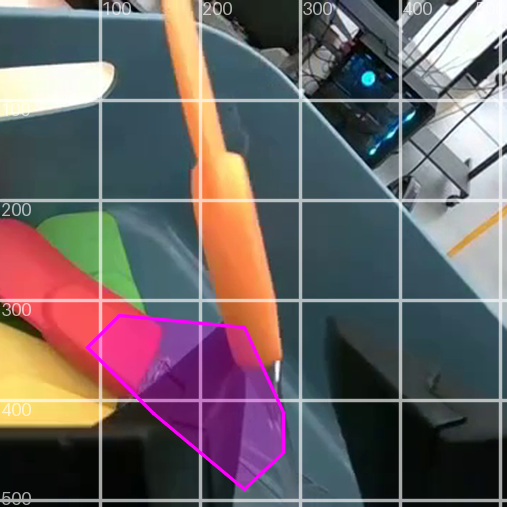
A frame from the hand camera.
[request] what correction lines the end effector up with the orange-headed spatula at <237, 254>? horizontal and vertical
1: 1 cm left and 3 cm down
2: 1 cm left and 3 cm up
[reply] 2
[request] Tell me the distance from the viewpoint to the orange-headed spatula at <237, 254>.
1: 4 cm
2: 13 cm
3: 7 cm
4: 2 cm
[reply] 3
